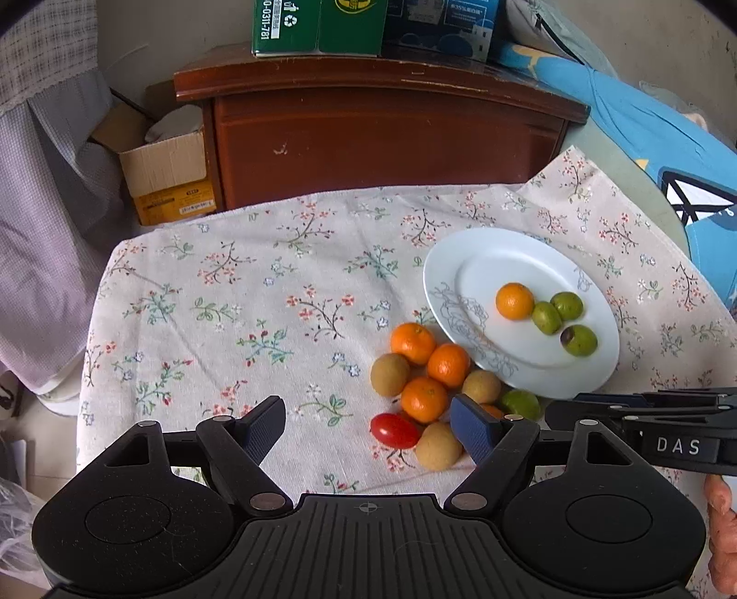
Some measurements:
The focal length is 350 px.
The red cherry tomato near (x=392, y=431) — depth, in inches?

7.8 in

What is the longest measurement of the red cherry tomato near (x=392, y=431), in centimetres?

3.1 cm

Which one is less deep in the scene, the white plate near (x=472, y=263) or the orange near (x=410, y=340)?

the orange

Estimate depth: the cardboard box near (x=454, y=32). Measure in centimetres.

40.0 cm

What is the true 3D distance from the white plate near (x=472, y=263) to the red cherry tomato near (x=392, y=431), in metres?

0.193 m

